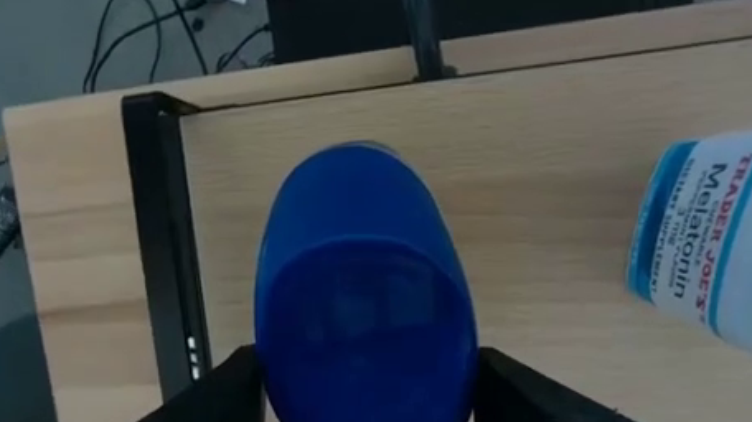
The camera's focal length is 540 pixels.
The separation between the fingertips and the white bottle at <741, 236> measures 7.8 centimeters.
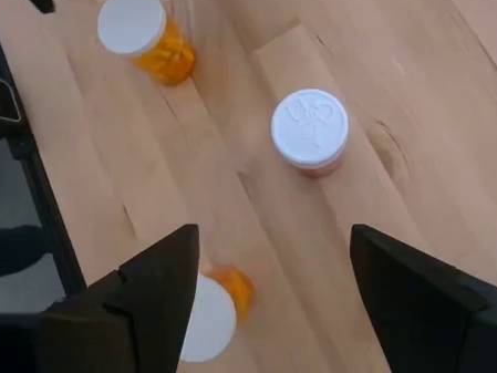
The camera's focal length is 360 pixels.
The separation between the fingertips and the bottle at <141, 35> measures 17.0 centimeters.
